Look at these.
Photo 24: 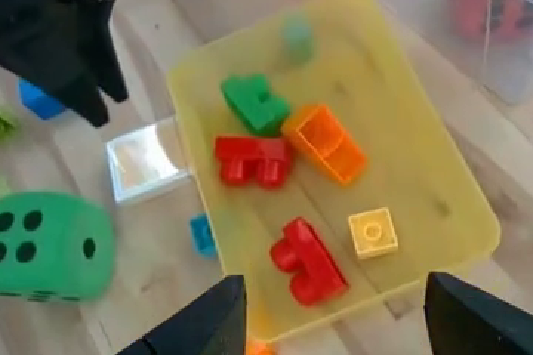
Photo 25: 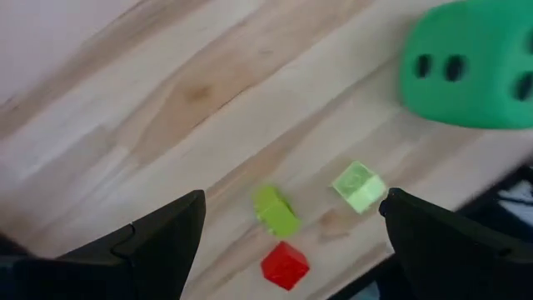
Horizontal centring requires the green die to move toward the left.
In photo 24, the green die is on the left.
